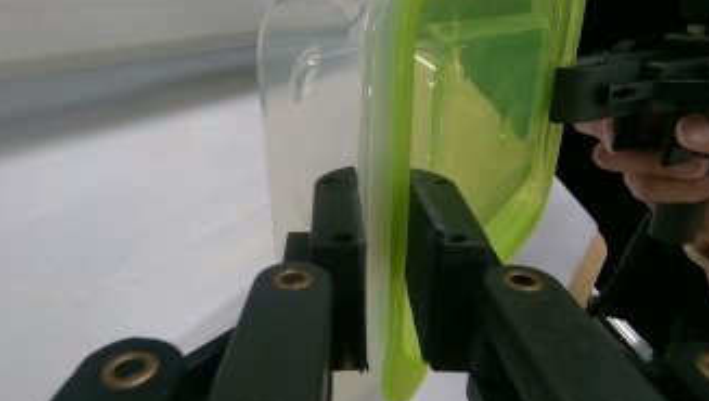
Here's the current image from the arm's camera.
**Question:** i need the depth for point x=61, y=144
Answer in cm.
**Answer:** 22.8 cm

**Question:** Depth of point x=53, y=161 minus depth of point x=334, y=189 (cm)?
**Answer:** 11.6 cm

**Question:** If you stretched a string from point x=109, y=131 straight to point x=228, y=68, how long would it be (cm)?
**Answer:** 10.9 cm

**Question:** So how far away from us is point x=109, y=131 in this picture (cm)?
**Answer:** 24.7 cm

